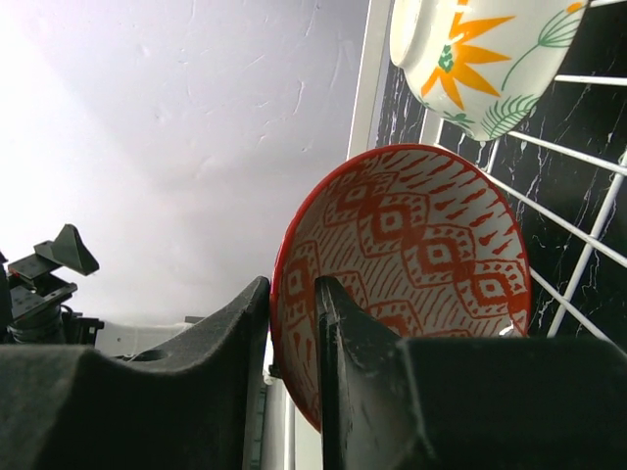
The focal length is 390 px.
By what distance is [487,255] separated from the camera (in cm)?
18.9

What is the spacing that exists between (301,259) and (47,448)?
13.4 centimetres

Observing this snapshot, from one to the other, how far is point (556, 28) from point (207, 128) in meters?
0.653

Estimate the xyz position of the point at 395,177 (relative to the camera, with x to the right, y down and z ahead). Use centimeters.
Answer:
(3.6, -2.7, 17.2)

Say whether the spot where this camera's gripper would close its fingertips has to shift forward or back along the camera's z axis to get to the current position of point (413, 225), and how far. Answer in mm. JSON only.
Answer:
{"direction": "forward", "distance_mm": 39}

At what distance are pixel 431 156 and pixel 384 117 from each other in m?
0.501

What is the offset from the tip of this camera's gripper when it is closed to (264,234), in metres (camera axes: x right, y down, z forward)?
(-0.099, -0.026, 0.676)

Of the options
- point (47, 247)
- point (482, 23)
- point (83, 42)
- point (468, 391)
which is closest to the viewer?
point (468, 391)

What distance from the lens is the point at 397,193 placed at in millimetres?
179

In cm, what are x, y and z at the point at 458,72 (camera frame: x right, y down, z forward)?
(6.3, -7.2, 16.5)

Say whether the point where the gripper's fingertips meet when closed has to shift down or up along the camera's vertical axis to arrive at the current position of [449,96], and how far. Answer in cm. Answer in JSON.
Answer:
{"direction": "up", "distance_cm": 8.2}

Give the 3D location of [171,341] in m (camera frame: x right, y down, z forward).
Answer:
(-0.031, 0.022, 0.083)

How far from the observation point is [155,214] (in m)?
0.796

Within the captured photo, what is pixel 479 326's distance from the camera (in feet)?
0.634

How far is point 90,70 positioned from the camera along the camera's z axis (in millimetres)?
661

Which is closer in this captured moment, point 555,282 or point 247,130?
point 555,282

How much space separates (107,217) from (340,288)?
0.802 meters

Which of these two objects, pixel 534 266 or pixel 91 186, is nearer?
pixel 534 266

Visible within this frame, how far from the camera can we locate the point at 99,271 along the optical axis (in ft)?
2.811

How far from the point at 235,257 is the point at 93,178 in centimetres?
32.1

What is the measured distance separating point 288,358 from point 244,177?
66.0cm

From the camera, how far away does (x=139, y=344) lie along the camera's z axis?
2.189 ft

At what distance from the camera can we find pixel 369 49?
10.03 inches

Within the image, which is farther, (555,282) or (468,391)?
(555,282)

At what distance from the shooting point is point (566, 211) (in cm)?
21.0

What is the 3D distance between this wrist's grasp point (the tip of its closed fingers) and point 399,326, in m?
0.076

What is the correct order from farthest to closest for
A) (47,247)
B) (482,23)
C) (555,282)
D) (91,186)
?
(91,186), (47,247), (555,282), (482,23)
